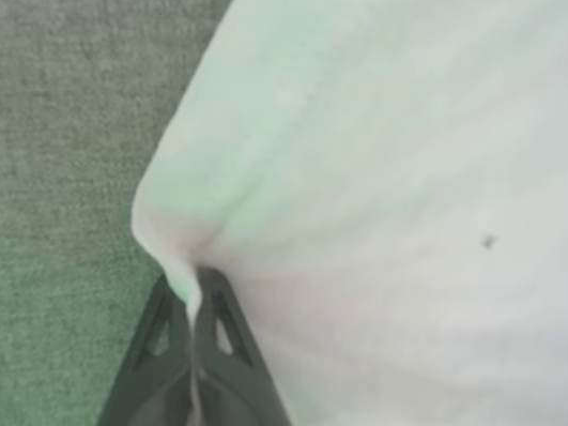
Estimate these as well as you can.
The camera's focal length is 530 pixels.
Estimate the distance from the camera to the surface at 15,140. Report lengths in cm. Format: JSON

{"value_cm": 7.7}

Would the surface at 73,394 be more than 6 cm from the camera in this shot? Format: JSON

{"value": true}

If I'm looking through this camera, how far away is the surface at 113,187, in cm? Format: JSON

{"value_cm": 8.2}

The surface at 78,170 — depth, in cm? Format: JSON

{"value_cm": 8.0}

